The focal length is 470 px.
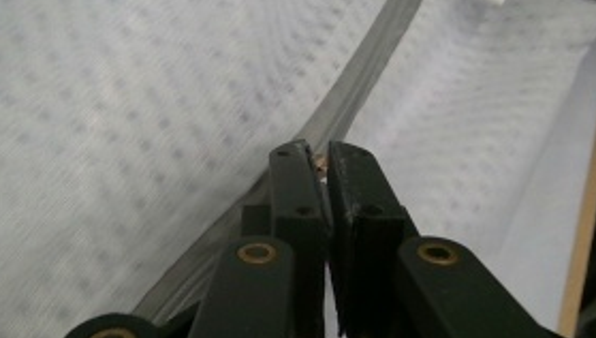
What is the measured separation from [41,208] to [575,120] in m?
0.205

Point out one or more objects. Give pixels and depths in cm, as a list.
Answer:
- zipper [374, 69]: 14.8 cm

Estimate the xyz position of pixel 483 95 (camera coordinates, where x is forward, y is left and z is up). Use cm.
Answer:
(17.1, -6.7, 2.7)

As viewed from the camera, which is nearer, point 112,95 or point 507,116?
point 112,95

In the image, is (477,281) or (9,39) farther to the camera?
(9,39)

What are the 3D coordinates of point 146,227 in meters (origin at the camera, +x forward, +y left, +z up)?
(0.104, 0.035, -0.013)

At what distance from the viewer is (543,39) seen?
0.614ft

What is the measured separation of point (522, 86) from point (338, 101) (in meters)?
0.085

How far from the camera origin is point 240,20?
0.427 ft

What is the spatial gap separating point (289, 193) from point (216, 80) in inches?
1.91

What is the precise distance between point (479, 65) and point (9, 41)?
15.3 cm

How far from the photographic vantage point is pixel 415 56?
16.3cm

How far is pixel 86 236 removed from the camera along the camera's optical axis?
0.316 feet

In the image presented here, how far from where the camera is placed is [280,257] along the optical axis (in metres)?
0.068

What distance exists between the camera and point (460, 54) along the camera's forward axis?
176mm

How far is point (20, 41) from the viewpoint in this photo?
0.100 meters

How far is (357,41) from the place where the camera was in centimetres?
14.7
